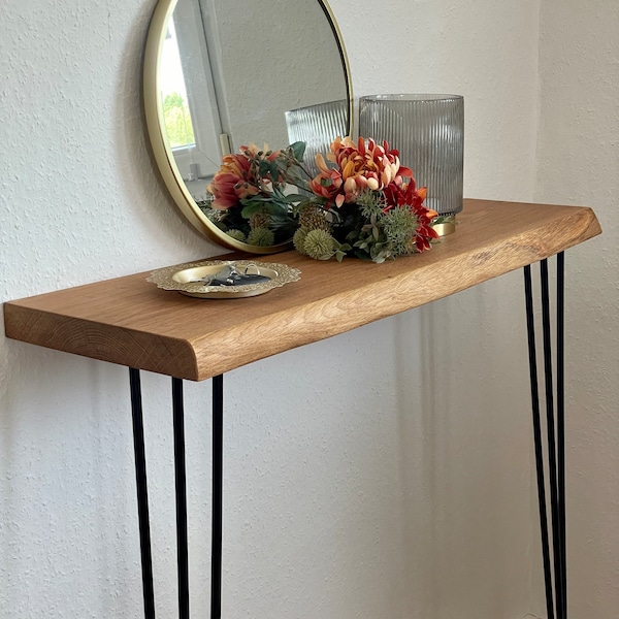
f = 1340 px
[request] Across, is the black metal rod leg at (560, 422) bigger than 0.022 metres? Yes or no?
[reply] no
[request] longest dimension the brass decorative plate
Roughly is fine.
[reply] roughly 0.2 metres
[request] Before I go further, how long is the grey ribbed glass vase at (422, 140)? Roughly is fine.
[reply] roughly 0.2 metres
